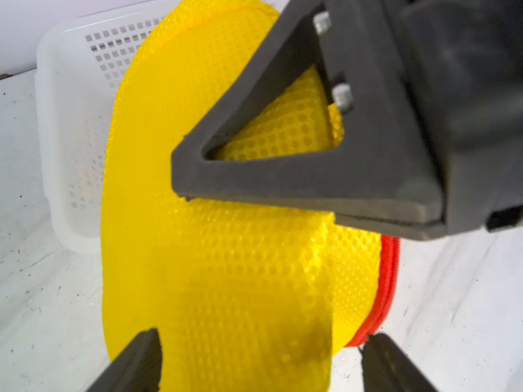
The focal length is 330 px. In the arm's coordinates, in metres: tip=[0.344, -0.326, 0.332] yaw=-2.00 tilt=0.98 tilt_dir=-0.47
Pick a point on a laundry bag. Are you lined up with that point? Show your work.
Laundry bag: at (236, 273)
Spot straight below the gripper: (265, 351)
Gap right in the picture ≈ -0.010 m
Gap up in the picture ≈ 0.021 m
Picture right, in the arm's axes = (cos(yaw), sin(yaw)) = (cos(-2.00), sin(-2.00)) = (-0.416, -0.909)
Picture up, in the arm's axes = (-sin(yaw), cos(yaw)) = (0.909, -0.416)
Move = gap right × picture right + gap up × picture up = -0.010 × (-0.416, -0.909) + 0.021 × (0.909, -0.416) = (0.023, 0.000) m
New position = tip + move = (0.344, -0.326) + (0.023, 0.000) = (0.367, -0.326) m
Length of the move = √(0.023² + 0.000²) = 0.023 m
Lined up (within 0.02 m)? 0.023 ≥ 0.02, so no
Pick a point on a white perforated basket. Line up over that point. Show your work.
White perforated basket: at (62, 82)
Spot straight below the gripper: (265, 351)
Gap right in the picture ≈ -0.227 m
Gap up in the picture ≈ 0.263 m
Picture right, in the arm's axes = (cos(yaw), sin(yaw)) = (cos(-2.00), sin(-2.00)) = (-0.416, -0.909)
Picture up, in the arm's axes = (-sin(yaw), cos(yaw)) = (0.909, -0.416)
Move = gap right × picture right + gap up × picture up = -0.227 × (-0.416, -0.909) + 0.263 × (0.909, -0.416) = (0.333, 0.097) m
New position = tip + move = (0.344, -0.326) + (0.333, 0.097) = (0.677, -0.229) m
Length of the move = √(0.333² + 0.097²) = 0.347 m
Lined up already (within 0.02 m)? 0.347 ≥ 0.02, so no
